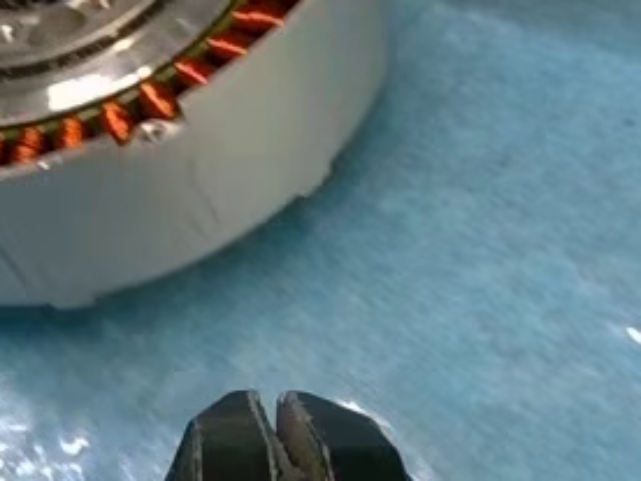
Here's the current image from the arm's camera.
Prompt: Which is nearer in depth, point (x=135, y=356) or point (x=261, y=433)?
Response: Point (x=261, y=433)

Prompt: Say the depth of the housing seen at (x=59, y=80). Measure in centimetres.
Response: 12.0 cm

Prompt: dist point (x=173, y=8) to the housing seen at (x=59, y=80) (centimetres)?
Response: 1.8 cm

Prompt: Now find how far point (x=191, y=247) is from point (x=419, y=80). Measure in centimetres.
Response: 4.8 cm

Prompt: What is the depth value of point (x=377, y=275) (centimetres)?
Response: 12.4 cm

